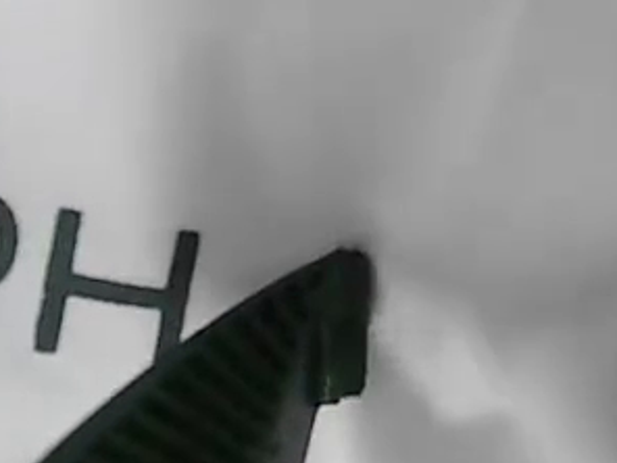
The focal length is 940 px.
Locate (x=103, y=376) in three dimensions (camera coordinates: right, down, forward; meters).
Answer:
(-0.034, 0.024, 0.168)

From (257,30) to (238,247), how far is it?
0.035 meters

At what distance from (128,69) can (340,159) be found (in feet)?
0.115

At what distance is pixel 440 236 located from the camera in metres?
0.142

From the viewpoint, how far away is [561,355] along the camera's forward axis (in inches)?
5.60

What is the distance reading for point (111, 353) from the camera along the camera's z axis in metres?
0.166

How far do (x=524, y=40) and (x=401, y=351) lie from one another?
5.4 centimetres

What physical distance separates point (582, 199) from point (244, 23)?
56 millimetres

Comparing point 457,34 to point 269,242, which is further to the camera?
point 269,242

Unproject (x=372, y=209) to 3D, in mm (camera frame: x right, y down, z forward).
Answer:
(10, -3, 145)

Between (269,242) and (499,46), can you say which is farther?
(269,242)

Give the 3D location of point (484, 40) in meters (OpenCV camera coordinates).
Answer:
(0.025, -0.027, 0.130)

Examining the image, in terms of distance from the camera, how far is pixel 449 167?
0.452 feet

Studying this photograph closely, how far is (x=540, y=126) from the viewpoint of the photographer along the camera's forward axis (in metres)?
0.131

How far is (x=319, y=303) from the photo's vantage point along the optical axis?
0.148 meters

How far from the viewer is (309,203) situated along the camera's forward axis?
0.148 meters

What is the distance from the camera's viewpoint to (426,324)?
0.488 ft

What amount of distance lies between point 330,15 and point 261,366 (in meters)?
0.051

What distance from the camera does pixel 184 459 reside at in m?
0.124
